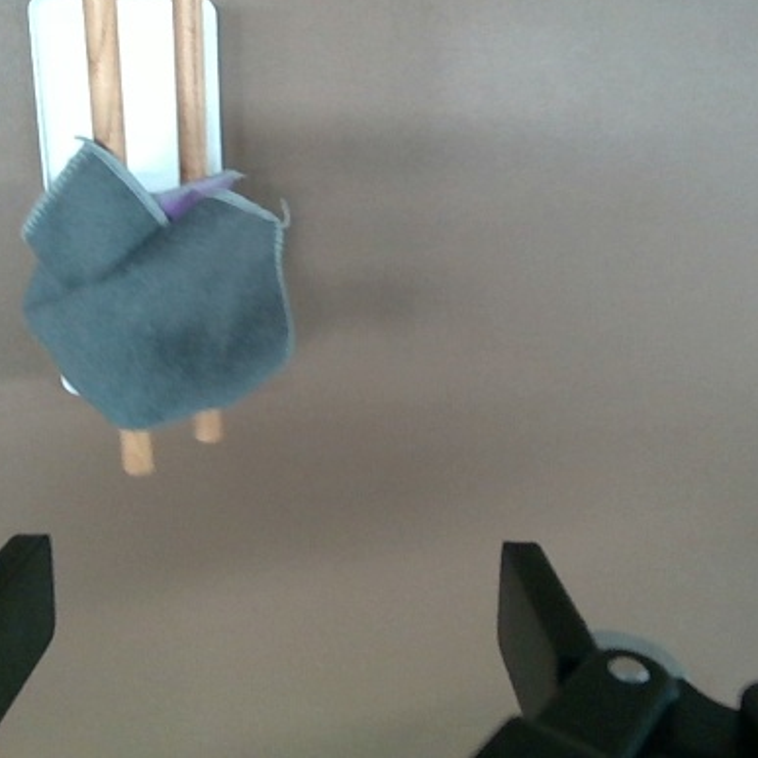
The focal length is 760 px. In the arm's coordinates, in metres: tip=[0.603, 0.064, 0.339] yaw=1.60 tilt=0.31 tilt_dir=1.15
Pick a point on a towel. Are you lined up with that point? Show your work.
Towel: at (157, 308)
Going straight down, the gripper lands at: (181, 331)
Offset right in the picture ≈ -0.011 m
Offset up in the picture ≈ 0.014 m
Picture right, in the arm's axes = (cos(yaw), sin(yaw)) = (cos(1.60), sin(1.60)) = (-0.029, 1.000)
Picture up, in the arm's axes = (-sin(yaw), cos(yaw)) = (-1.000, -0.029)
Move = offset right × picture right + offset up × picture up = -0.011 × (-0.029, 1.000) + 0.014 × (-1.000, -0.029) = (-0.014, -0.011) m
New position = tip + move = (0.603, 0.064) + (-0.014, -0.011) = (0.589, 0.053) m
Length of the move = √((-0.014)² + (-0.011)²) = 0.018 m
Lined up (within 0.02 m)? 0.018 < 0.02, so yes
